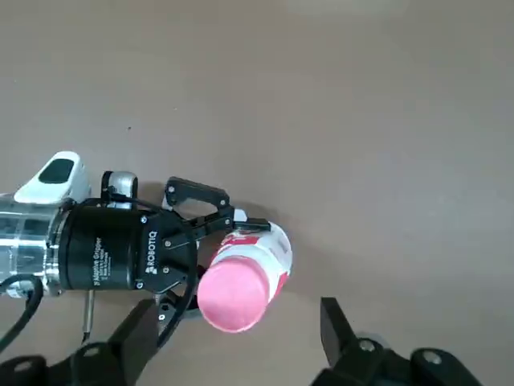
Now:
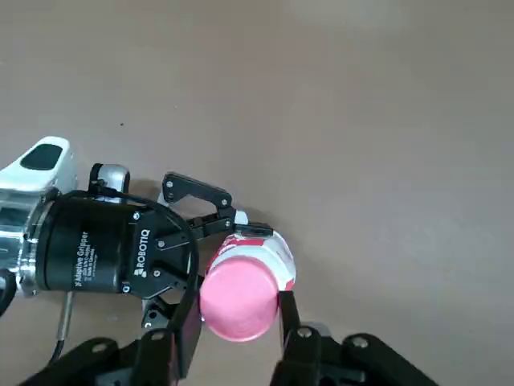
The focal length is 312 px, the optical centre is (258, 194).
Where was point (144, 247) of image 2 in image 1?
[152, 247]
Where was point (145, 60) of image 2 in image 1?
[143, 68]
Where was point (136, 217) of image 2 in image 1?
[143, 221]
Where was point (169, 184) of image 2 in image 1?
[171, 189]
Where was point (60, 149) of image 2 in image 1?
[72, 162]
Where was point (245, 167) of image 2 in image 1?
[243, 164]
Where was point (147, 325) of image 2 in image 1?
[161, 316]
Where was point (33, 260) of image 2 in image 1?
[56, 264]
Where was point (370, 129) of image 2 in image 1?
[361, 118]
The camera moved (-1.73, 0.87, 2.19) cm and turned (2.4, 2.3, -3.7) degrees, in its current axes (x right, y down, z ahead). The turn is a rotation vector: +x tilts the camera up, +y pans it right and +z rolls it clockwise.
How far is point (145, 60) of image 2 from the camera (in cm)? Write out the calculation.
Same point in image 1: (143, 68)
Lens distortion: small
Without the rotation = (143, 68) rotated by (-2.4, -2.3, 3.7) degrees = (139, 74)
Parallax in y = 74 - 60 = 14 px
Pixels from centre = 74 - 194 = -120 px
Depth = (focal length * move down - pixels from centre * move ahead) / parallax = (312 * 0.87 - (-120) * 2.19) / 14 = (271.44 - (-262.8)) / 14 = 534.24 / 14 = 38.2 cm
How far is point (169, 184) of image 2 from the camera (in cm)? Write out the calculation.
Same point in image 1: (171, 189)
Lens distortion: small
Without the rotation = (171, 189) rotated by (-2.4, -2.3, 3.7) degrees = (157, 196)
Parallax in x = 157 - 169 = -12 px
Pixels from centre = 157 - 258 = -101 px
Depth = (focal length * move right - pixels from centre * move ahead) / parallax = (312 * (-1.73) - (-101) * 2.19) / (-12) = (-539.76 - (-221.19)) / (-12) = -318.57 / (-12) = 26.5 cm
